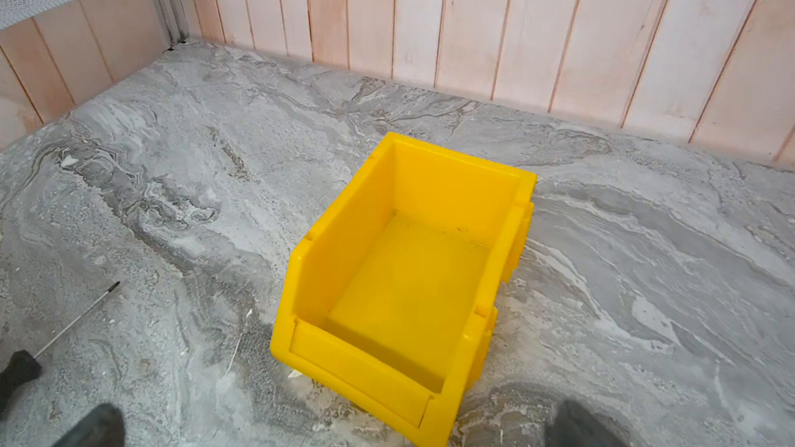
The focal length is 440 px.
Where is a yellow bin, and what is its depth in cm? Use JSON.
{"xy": [401, 264], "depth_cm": 36.3}
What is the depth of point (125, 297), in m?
0.367
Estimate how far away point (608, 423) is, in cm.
26.5
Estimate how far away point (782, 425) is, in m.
0.256
